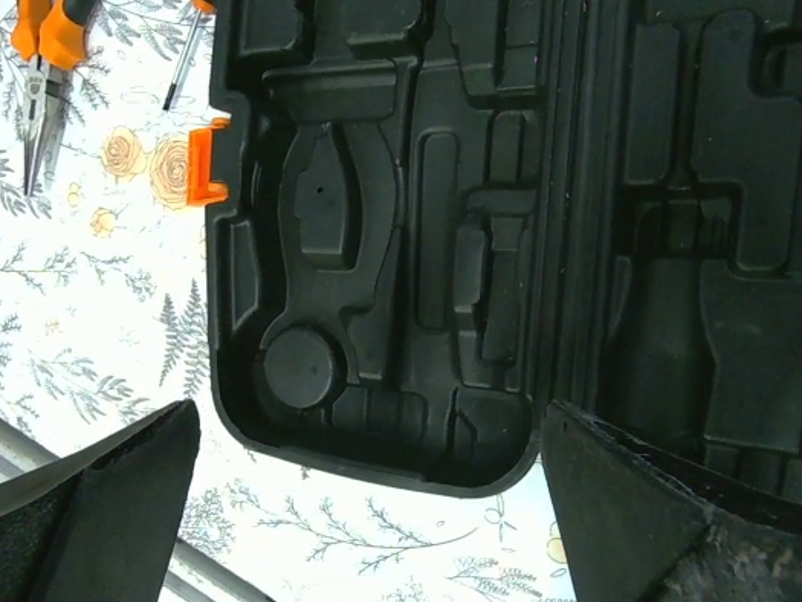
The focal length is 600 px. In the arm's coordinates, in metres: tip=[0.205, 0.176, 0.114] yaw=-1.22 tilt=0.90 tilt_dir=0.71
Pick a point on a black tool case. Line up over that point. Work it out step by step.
Black tool case: pixel (526, 185)
Going straight down, the gripper lands at: (465, 374)
Error right in the picture ≈ 0.021 m
Error up in the picture ≈ 0.071 m
Picture right, in the arm's axes = (cos(yaw), sin(yaw)) = (cos(-1.22), sin(-1.22)) = (0.344, -0.939)
Picture up, in the arm's axes = (-sin(yaw), cos(yaw)) = (0.939, 0.344)
Move = error right × picture right + error up × picture up = 0.021 × (0.344, -0.939) + 0.071 × (0.939, 0.344) = (0.074, 0.005) m
New position = tip + move = (0.205, 0.176) + (0.074, 0.005) = (0.279, 0.181) m
Distance to move = √(0.074² + 0.005²) = 0.074 m
Lined up to begin with (within 0.02 m)? 0.074 ≥ 0.02, so no
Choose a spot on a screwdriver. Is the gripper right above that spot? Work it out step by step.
Screwdriver: pixel (200, 2)
Going straight down, the gripper lands at: (465, 374)
Error right in the picture ≈ -0.131 m
Error up in the picture ≈ 0.171 m
Picture right, in the arm's axes = (cos(yaw), sin(yaw)) = (cos(-1.22), sin(-1.22)) = (0.344, -0.939)
Picture up, in the arm's axes = (-sin(yaw), cos(yaw)) = (0.939, 0.344)
Move = error right × picture right + error up × picture up = -0.131 × (0.344, -0.939) + 0.171 × (0.939, 0.344) = (0.116, 0.182) m
New position = tip + move = (0.205, 0.176) + (0.116, 0.182) = (0.321, 0.358) m
Distance to move = √(0.116² + 0.182²) = 0.216 m
Lined up (within 0.02 m)? 0.216 ≥ 0.02, so no
